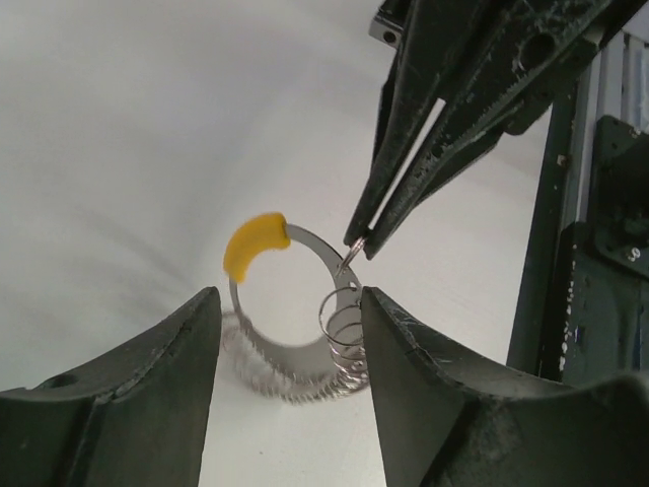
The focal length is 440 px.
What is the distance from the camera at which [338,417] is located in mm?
271

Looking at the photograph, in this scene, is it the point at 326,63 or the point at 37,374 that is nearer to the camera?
the point at 37,374

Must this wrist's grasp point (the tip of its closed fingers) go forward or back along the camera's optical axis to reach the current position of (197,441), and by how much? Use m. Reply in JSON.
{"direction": "back", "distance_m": 0.039}

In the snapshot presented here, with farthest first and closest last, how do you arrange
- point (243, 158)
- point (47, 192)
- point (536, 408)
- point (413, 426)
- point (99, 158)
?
point (243, 158) → point (99, 158) → point (47, 192) → point (413, 426) → point (536, 408)

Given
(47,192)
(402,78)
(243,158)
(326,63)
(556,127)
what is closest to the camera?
(402,78)

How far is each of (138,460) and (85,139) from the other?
0.317m

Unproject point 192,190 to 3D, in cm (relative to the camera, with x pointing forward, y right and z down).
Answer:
(32.4, -10.0, -4.0)

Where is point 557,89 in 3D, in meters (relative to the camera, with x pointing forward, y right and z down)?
(0.160, 0.082, -0.055)

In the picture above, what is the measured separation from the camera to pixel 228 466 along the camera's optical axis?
0.794ft

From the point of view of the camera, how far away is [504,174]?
423mm

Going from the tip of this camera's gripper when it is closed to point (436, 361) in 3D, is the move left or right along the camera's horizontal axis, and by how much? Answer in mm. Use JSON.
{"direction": "right", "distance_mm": 33}

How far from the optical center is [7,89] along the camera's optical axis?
1.063 ft

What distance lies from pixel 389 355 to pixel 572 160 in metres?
0.449

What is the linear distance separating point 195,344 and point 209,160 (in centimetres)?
25.8

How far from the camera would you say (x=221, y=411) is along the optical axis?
0.836 feet

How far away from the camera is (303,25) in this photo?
45.7cm

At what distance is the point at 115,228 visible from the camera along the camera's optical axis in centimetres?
29.2

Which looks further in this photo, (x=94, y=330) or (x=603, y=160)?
(x=603, y=160)

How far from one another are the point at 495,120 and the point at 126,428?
0.491 ft

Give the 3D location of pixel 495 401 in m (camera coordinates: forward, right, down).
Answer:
(0.052, 0.020, 0.018)

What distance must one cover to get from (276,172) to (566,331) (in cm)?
25.8

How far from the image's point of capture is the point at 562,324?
13.88 inches

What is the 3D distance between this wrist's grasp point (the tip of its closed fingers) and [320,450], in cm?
15.3

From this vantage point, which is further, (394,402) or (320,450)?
(320,450)

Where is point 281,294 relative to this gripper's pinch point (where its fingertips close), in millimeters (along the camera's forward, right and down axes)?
(153, -18, 17)

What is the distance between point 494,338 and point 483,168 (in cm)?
16.6

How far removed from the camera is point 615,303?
0.373 m
